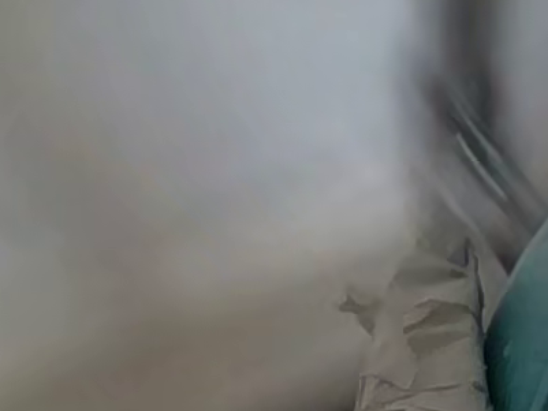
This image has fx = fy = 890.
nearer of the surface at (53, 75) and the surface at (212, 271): The surface at (53, 75).
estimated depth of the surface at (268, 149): 51 cm.
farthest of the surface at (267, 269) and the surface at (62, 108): The surface at (267, 269).
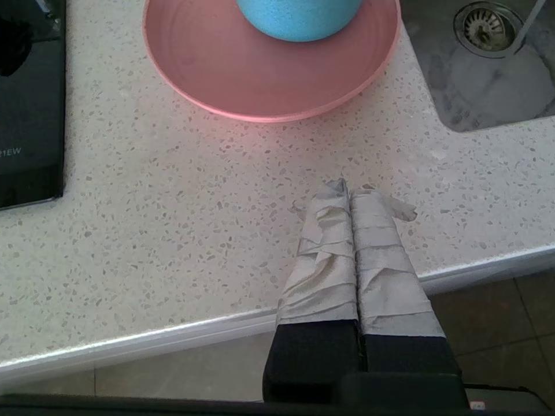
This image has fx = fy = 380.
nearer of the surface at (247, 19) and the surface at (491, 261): The surface at (491, 261).
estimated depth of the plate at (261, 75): 30 cm.
